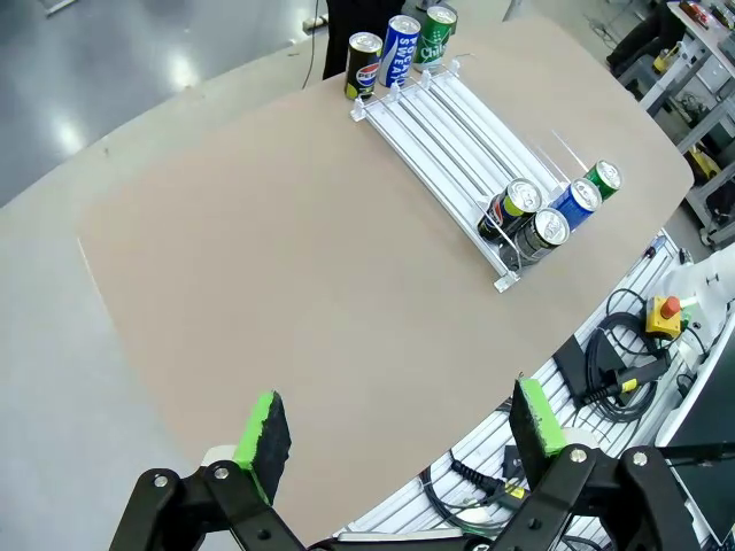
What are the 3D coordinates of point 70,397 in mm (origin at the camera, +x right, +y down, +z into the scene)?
(-1058, 418, 1177)

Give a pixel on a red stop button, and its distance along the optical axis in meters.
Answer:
(668, 307), 0.698 meters

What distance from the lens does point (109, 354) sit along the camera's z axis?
50.00 inches

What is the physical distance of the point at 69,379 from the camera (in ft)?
3.929

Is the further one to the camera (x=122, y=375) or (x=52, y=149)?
(x=52, y=149)

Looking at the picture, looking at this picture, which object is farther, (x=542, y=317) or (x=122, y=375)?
(x=122, y=375)

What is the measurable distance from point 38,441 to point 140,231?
1.202 meters

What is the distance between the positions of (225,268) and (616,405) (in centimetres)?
76.5

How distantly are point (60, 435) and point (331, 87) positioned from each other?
1429 mm

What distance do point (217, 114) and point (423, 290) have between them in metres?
1.529

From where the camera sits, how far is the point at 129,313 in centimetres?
51.2

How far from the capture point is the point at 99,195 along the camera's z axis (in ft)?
4.791

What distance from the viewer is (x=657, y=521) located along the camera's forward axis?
68 millimetres

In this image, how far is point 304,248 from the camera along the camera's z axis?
57.7 cm

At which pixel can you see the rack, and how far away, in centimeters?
(448, 121), 68.2 centimeters

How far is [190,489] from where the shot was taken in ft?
0.322

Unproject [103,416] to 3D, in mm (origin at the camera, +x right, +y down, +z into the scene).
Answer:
(-920, 474, 1197)

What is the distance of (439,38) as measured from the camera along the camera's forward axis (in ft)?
2.090
